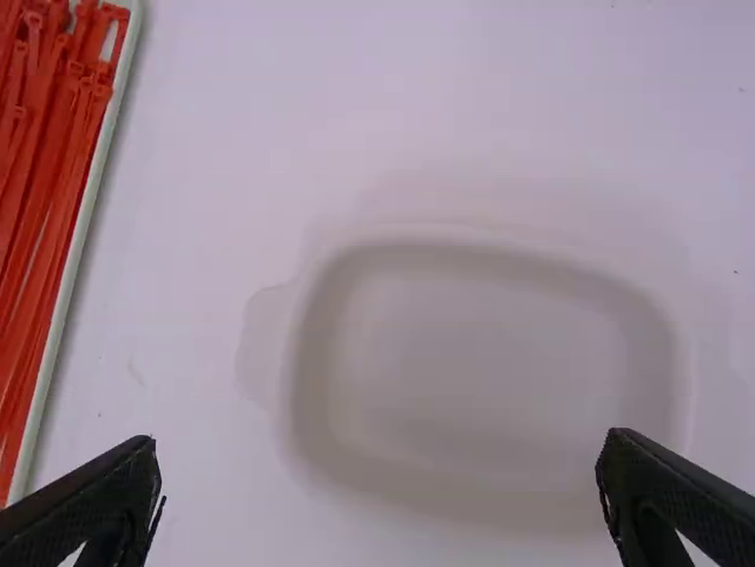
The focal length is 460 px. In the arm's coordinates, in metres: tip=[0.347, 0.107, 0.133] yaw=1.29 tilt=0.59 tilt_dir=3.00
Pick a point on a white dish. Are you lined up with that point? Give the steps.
White dish: at (472, 356)
Spot straight below the gripper: (411, 389)
Offset right in the image ≈ 0.035 m
Offset up in the image ≈ 0.018 m
Image right, in the arm's axes = (cos(yaw), sin(yaw)) = (cos(1.29), sin(1.29)) = (0.277, 0.961)
Image up, in the arm's axes = (-sin(yaw), cos(yaw)) = (-0.961, 0.277)
Move = offset right · image right + offset up · image up = 0.035 · (0.277, 0.961) + 0.018 · (-0.961, 0.277) = (-0.008, 0.039) m
Target = tip + move = (0.347, 0.107) + (-0.008, 0.039) = (0.339, 0.146) m
Distance to move = √((-0.008)² + 0.039²) = 0.040 m
Lined up (within 0.02 m)? 0.040 ≥ 0.02, so no
